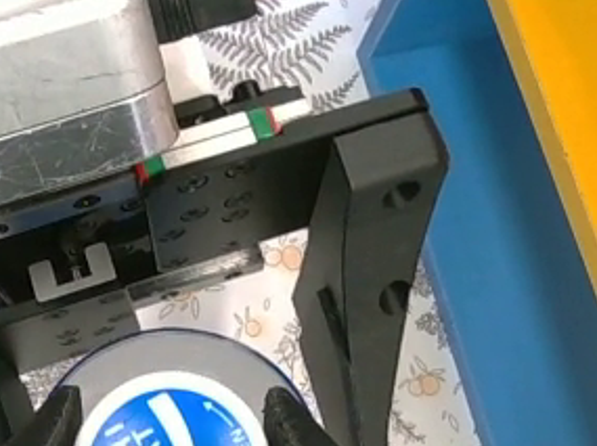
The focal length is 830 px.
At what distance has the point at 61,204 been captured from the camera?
0.160 m

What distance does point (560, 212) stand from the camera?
1.502 ft

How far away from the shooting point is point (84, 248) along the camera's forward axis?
0.197 m

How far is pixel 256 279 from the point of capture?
16.66 inches

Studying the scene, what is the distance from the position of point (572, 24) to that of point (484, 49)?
0.504 ft

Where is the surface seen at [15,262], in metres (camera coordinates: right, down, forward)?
(-0.069, 0.010, 0.194)

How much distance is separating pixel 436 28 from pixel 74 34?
37.8 cm

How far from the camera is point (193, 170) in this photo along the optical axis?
0.159 m

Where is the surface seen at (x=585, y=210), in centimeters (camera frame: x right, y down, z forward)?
(10.0, -0.3, 30.7)

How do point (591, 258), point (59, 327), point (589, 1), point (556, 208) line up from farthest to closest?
point (556, 208) > point (589, 1) > point (591, 258) > point (59, 327)

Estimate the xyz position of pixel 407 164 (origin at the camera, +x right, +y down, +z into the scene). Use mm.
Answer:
(20, -11, 163)

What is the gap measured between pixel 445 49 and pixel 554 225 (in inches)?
4.46

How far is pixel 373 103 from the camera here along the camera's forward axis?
0.552ft

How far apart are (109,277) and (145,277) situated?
0.025m

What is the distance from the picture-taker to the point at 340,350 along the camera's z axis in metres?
0.197

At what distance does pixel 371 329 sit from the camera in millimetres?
195

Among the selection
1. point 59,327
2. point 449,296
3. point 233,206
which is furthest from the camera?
point 449,296

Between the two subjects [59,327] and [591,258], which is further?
[591,258]

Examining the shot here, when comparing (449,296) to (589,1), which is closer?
(589,1)

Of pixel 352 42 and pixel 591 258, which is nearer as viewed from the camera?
pixel 591 258

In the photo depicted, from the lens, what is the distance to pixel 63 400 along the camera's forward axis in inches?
5.03

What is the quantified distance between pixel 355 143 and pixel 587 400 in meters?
0.310

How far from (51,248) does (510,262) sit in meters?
0.300
